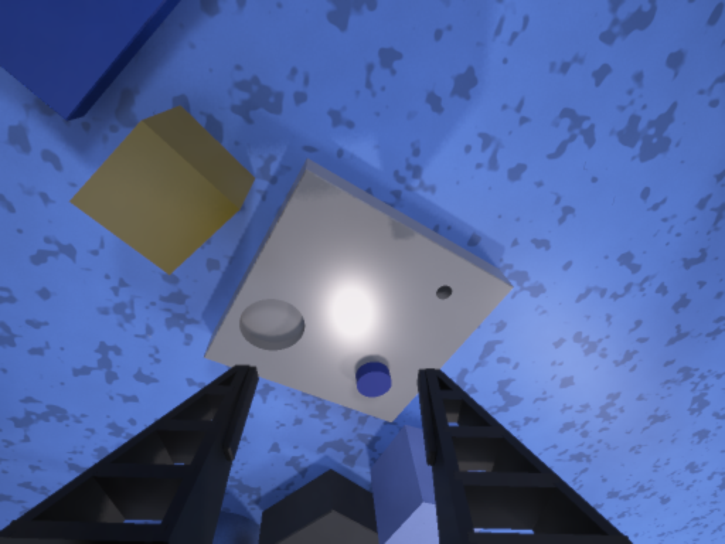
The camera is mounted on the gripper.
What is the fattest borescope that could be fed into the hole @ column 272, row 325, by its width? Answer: 0.03 m
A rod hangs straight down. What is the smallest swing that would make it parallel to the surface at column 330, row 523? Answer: 90 deg
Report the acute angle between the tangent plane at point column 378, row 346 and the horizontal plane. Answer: 0 deg
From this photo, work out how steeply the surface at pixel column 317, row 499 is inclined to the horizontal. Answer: 90 deg
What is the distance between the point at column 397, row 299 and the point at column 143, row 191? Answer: 0.10 m
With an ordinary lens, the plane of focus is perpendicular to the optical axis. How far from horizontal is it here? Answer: 30 deg
